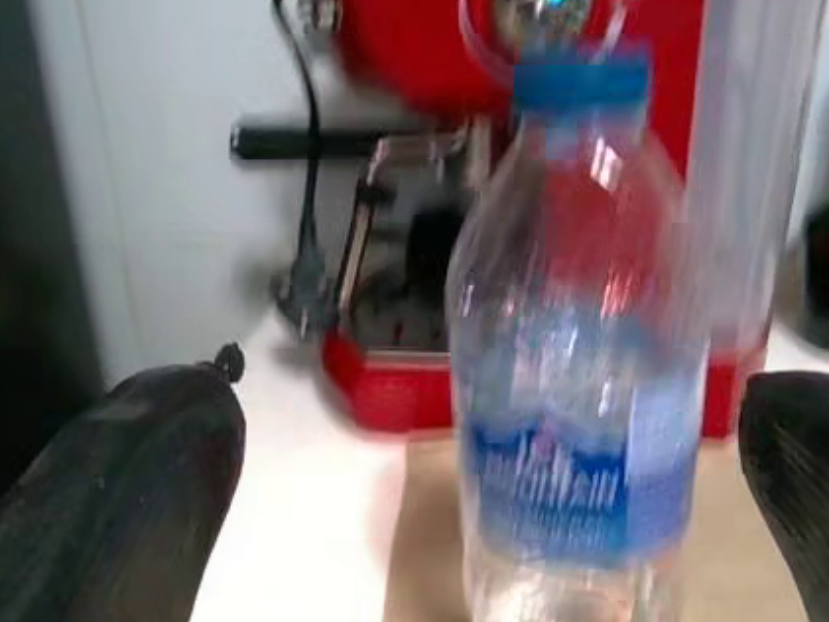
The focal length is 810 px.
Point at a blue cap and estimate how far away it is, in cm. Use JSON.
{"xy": [558, 81], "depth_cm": 15.9}
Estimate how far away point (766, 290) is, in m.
0.404
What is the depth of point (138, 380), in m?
0.088
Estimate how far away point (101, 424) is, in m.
0.074
